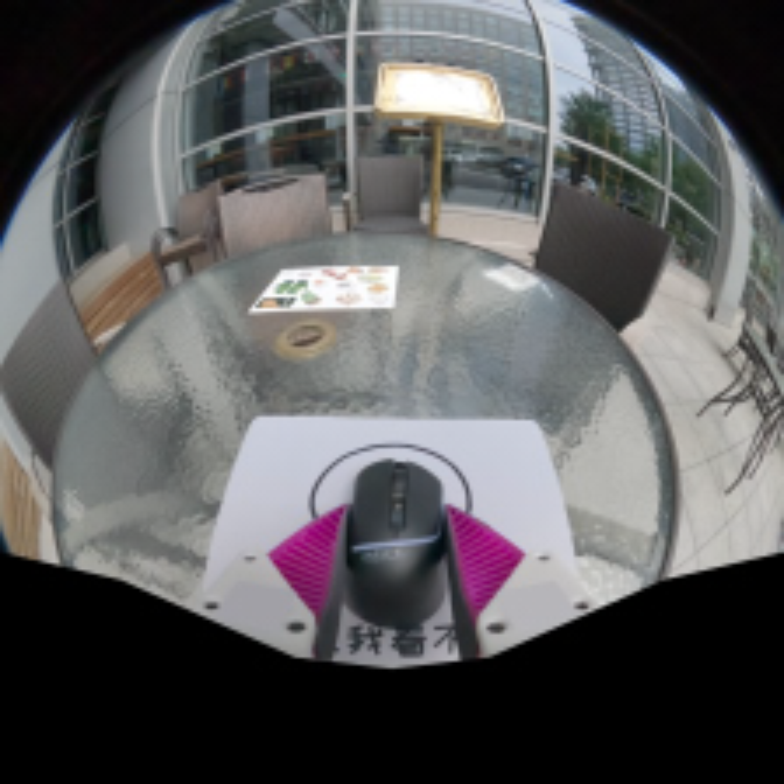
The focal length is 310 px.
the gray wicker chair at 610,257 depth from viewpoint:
30.3 in.
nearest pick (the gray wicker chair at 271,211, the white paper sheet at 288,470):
The white paper sheet.
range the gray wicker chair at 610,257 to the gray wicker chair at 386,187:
72.5 in.
